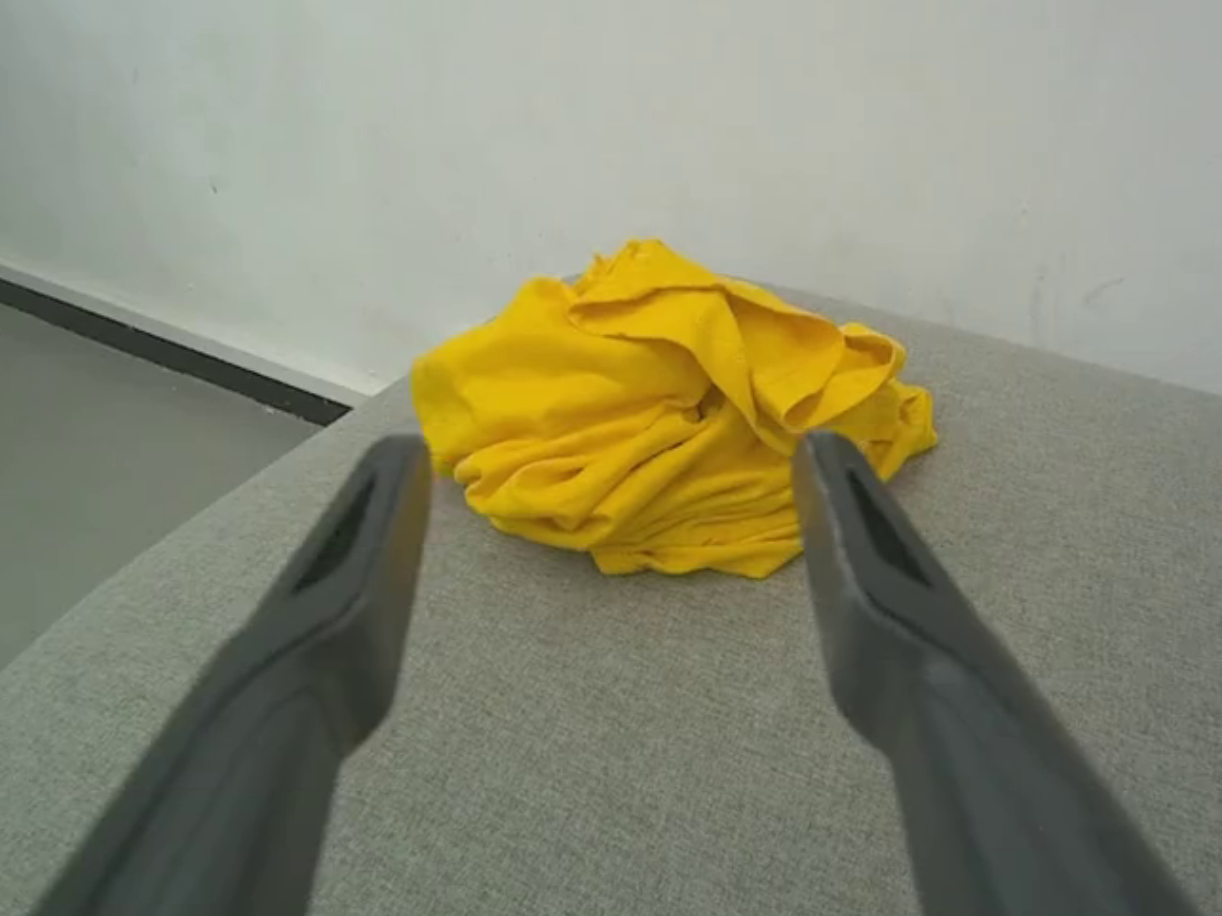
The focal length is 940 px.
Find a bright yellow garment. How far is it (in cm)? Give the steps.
Location: (622, 403)
Edges: (604, 572), (725, 280)
Apparent span = sqrt((725 - 604)**2 + (572 - 280)**2) = 316 px
Actual span ~ 11.1 cm
Depth = focal length * actual span / apparent span = 940 * 11.1 / 316 = 33.0 cm
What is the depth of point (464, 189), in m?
0.87
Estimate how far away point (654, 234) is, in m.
0.79
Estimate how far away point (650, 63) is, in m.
0.73
